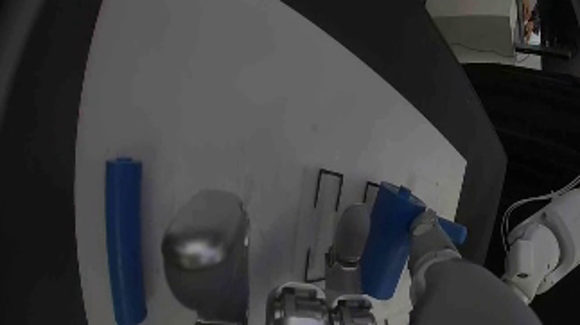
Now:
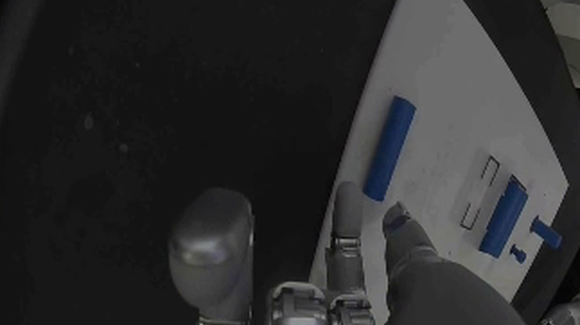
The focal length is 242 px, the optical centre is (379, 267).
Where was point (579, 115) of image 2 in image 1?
[463, 81]
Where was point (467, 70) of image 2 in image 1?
[251, 62]
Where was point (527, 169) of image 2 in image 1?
[405, 165]
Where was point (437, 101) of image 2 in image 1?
[202, 129]
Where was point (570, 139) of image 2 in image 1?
[457, 110]
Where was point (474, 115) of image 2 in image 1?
[283, 122]
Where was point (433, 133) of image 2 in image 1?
[211, 179]
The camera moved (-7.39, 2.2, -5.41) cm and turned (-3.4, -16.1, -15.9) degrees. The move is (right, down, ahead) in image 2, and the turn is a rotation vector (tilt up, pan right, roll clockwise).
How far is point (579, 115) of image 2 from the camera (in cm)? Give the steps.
Match in image 1: (463, 81)
Lens distortion: too large to triangulate
Depth ≈ 26.8 cm
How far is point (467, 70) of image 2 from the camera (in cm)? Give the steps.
Match in image 1: (251, 62)
Lens distortion: too large to triangulate
Depth ≈ 14.7 cm
